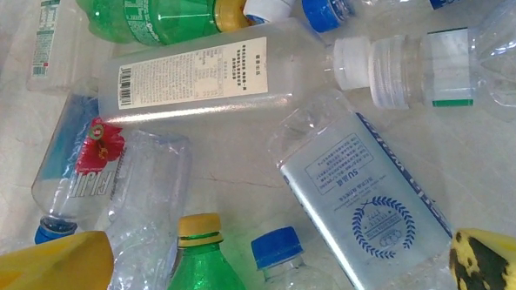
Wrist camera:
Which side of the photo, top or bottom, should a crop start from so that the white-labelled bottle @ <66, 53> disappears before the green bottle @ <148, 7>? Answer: Bottom
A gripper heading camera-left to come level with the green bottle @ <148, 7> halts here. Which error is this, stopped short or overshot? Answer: Stopped short
